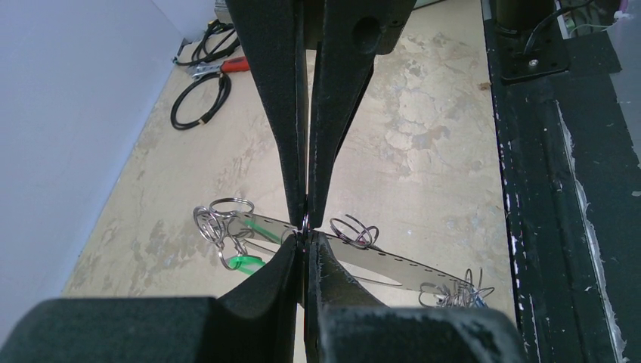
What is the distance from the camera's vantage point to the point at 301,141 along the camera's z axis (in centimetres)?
10.9

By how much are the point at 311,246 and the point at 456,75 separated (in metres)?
0.409

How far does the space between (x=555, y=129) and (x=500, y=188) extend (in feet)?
0.285

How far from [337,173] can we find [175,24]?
28.92 inches

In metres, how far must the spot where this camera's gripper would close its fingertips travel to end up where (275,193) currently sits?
0.333

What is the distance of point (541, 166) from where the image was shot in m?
0.335

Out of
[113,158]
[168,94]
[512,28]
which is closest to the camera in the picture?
[512,28]

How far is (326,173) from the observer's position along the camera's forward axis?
0.116 metres

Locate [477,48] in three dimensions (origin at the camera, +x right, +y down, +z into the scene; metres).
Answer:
(0.212, -0.189, 0.450)

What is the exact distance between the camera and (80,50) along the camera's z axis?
660 mm

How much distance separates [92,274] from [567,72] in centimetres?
76.6

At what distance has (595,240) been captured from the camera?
28.4 centimetres

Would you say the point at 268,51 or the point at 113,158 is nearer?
the point at 268,51

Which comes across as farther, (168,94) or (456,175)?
(168,94)

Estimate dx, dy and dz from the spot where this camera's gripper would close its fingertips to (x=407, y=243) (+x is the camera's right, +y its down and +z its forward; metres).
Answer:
(0.099, 0.041, 0.211)

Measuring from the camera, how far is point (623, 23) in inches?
14.53

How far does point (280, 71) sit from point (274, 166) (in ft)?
1.357

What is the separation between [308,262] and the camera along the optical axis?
0.120 m

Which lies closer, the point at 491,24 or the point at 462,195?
the point at 462,195

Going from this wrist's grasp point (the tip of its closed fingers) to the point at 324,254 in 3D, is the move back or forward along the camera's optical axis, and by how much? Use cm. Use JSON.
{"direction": "back", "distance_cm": 3.4}

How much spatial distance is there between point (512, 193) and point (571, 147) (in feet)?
0.245

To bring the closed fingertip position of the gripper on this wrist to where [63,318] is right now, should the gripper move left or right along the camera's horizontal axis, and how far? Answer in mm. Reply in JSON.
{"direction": "left", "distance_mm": 18}

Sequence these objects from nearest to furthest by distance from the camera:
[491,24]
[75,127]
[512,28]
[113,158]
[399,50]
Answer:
[512,28] → [491,24] → [399,50] → [75,127] → [113,158]

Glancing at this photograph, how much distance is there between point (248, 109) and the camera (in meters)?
0.601

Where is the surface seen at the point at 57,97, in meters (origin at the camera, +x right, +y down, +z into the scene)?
(-0.517, -0.166, 0.618)

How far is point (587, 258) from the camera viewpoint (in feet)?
0.923

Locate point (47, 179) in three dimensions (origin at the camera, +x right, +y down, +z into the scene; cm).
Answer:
(-51.6, -0.9, 59.5)
